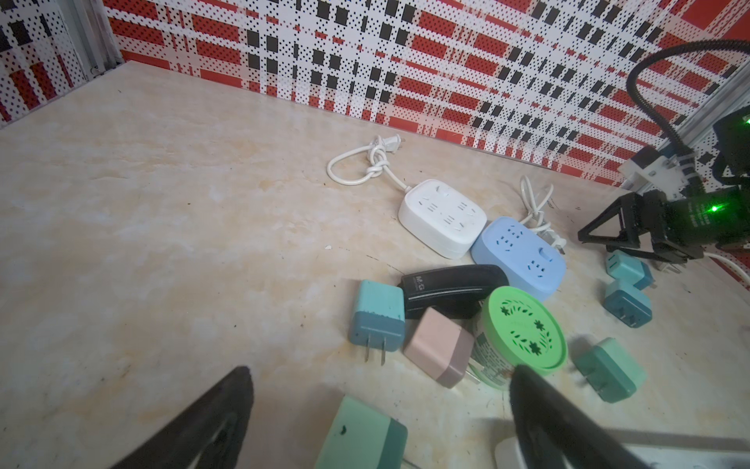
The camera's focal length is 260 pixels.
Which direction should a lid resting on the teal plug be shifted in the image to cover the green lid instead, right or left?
right
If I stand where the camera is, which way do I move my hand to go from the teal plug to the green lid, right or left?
right
